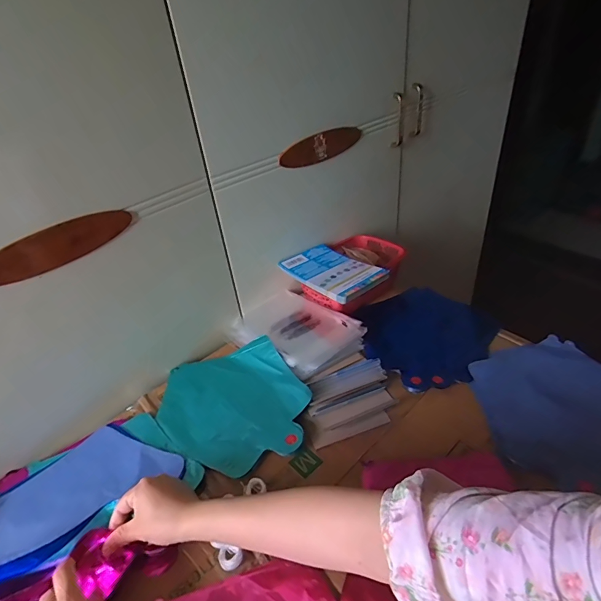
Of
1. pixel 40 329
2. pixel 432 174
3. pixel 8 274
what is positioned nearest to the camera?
pixel 8 274

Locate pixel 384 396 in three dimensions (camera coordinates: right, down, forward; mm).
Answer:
(126, 145, 605)

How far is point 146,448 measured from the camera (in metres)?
0.56

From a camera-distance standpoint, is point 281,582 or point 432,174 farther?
point 432,174

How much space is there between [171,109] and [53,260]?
26.3 cm

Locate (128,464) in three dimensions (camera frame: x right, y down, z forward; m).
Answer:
(-0.233, 0.222, 0.545)

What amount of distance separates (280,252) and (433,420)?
429mm

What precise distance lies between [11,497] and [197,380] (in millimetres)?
283

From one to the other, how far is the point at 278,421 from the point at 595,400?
478mm

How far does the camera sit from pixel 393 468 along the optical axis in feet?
1.70

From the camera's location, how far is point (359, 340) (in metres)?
0.70

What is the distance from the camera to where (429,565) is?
11.30 inches

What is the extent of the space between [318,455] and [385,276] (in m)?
0.34

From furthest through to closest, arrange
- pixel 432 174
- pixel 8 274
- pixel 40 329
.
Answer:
pixel 432 174, pixel 40 329, pixel 8 274

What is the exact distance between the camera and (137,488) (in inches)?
17.43

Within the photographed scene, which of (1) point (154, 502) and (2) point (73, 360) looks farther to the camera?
(2) point (73, 360)

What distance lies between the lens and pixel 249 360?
684mm

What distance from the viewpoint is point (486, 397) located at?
59.5 cm

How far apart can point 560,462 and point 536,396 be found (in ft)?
0.36

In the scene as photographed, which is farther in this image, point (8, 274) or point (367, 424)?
point (367, 424)

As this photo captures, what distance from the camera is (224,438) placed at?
56.9 cm

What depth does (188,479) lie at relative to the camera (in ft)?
1.72

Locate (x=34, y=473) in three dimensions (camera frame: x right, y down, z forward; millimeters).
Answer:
(-371, 242, 561)
